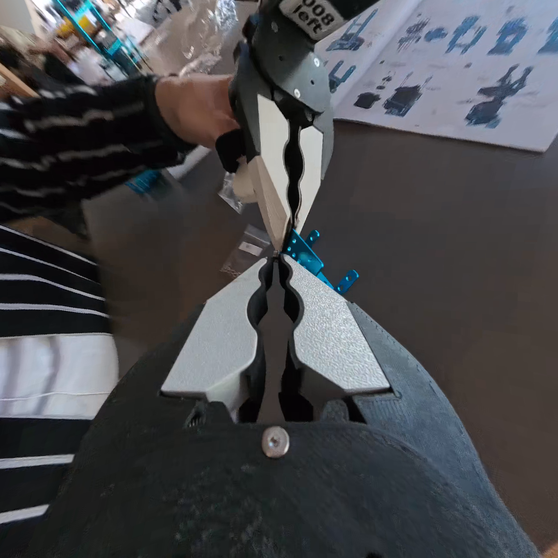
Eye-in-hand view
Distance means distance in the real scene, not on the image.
Q: For the log: distance between point column 437, row 282 and point column 254, row 400? No need to be exact. Tell me briefly.
A: roughly 18 centimetres
Q: Compute the depth of point column 254, row 400 in camera coordinates. No need to be exact. Tell me briefly.
A: Roughly 20 centimetres from the viewpoint.
Q: Need to know if point column 439, row 105 is further from the camera than point column 437, row 282. True or false?
A: True
Q: In this picture, how far from the camera is point column 459, row 174? No need to be exact. Tell me briefly.
A: It's 21 centimetres away.
Q: I'm trying to tell which is farther from the camera, point column 516, row 134 or point column 209, row 12. Tell me briefly.
A: It's point column 209, row 12.
Q: Based on this photo, what's the distance between point column 516, row 134 and point column 209, row 12? No need to be exact. Tell me briefly.
A: Looks like 68 centimetres.
Q: Need depth of point column 420, row 0 from the camera. No need to be exact. Tell me briefly.
A: Point column 420, row 0 sits about 31 centimetres away.
